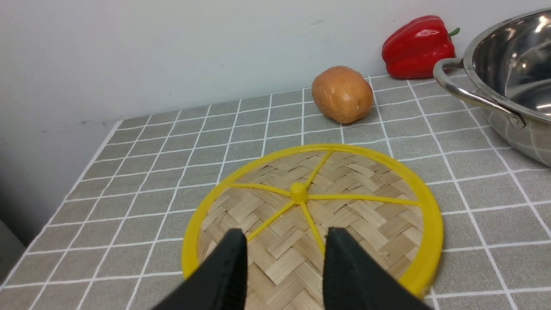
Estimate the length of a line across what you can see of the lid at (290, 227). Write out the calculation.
Real size ≈ 21.7 cm
Edge pixels: (187, 227), (443, 227)
Size in the image = 443 − 187 = 256 px
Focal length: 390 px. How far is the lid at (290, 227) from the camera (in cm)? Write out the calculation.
Distance from the camera = focal length × real size ÷ size in the image = 390 × 21.7 ÷ 256 = 33.1 cm
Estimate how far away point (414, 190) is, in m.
0.329
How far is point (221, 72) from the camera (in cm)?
57.1
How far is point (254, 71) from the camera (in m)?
0.568
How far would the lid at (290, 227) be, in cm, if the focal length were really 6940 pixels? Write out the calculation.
Distance from the camera = focal length × real size ÷ size in the image = 6940 × 21.7 ÷ 256 = 588.3 cm
